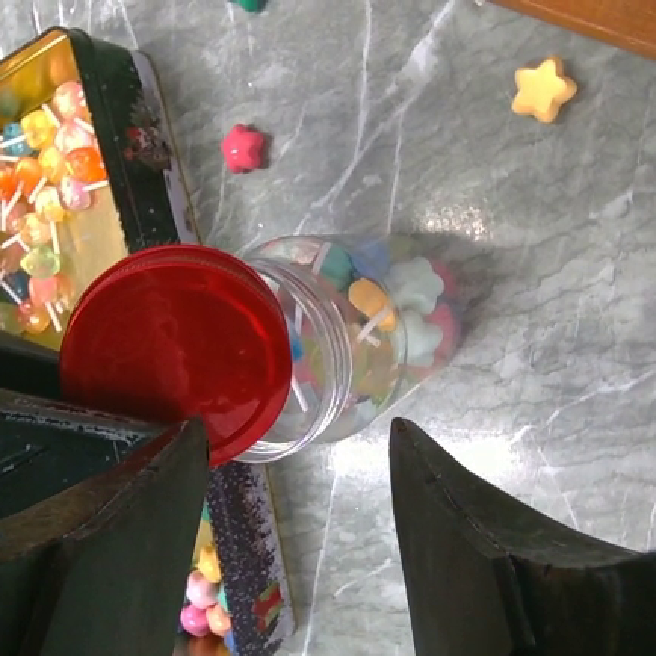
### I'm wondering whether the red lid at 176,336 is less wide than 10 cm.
Yes

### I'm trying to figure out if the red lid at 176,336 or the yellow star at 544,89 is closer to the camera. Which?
red lid

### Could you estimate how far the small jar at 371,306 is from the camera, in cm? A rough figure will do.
22

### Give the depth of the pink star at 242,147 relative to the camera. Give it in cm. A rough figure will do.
30

